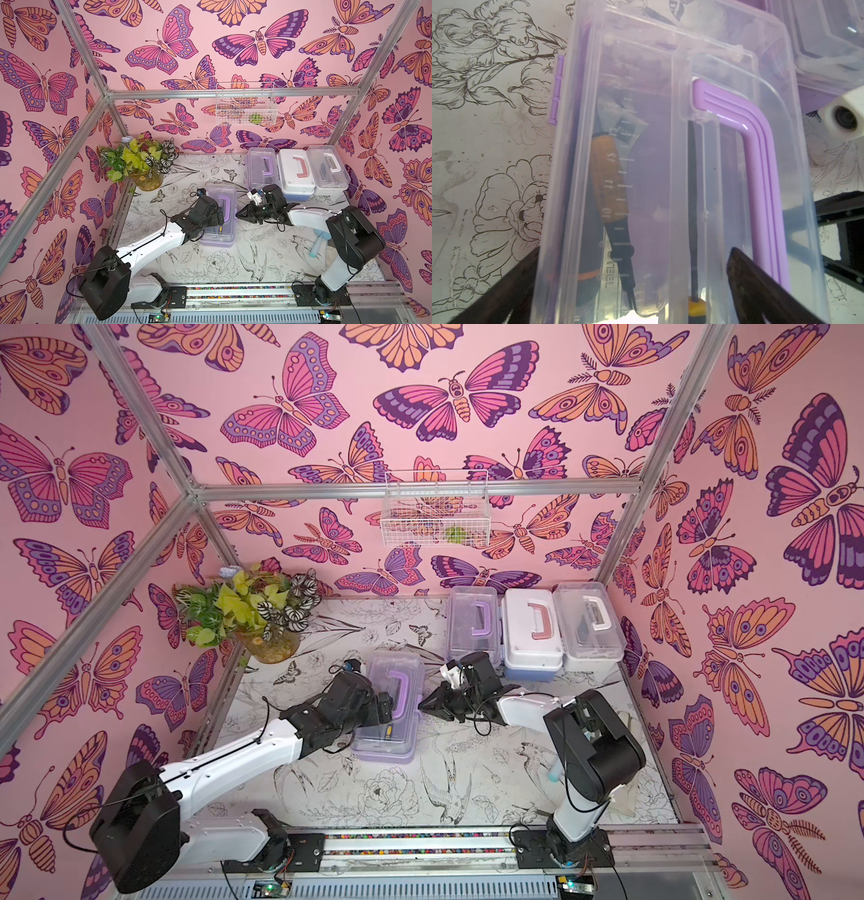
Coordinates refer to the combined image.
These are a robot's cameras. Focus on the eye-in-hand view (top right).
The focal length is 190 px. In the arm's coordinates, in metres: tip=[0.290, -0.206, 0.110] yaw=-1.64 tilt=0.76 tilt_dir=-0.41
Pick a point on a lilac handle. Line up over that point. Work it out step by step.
Lilac handle: pixel (758, 166)
Going straight down, the gripper lands at: (607, 229)
Offset right in the picture ≈ 0.060 m
Offset up in the picture ≈ 0.043 m
Picture right, in the arm's axes = (cos(yaw), sin(yaw)) = (cos(-1.64), sin(-1.64)) = (-0.069, -0.998)
Picture up, in the arm's axes = (-sin(yaw), cos(yaw)) = (0.998, -0.069)
Move = offset right × picture right + offset up × picture up = 0.060 × (-0.069, -0.998) + 0.043 × (0.998, -0.069) = (0.039, -0.063) m
Goal = tip + move = (0.290, -0.206) + (0.039, -0.063) = (0.329, -0.269) m
Length of the move = √(0.039² + (-0.063)²) = 0.074 m
Lined up already (within 0.02 m)? 0.074 ≥ 0.02, so no
